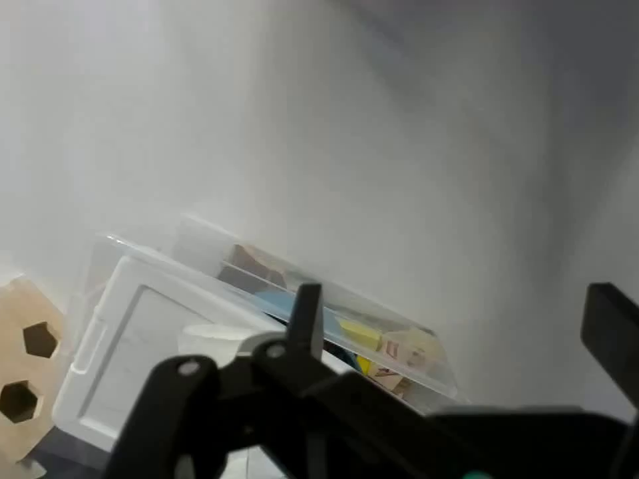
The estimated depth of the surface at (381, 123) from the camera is 41.1 centimeters.
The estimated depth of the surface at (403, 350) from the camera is 47.2 centimeters.
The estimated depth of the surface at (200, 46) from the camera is 42.1 centimeters.
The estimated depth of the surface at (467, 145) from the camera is 40.2 centimeters.
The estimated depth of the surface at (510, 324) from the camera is 46.2 centimeters.
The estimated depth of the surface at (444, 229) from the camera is 43.8 centimeters.
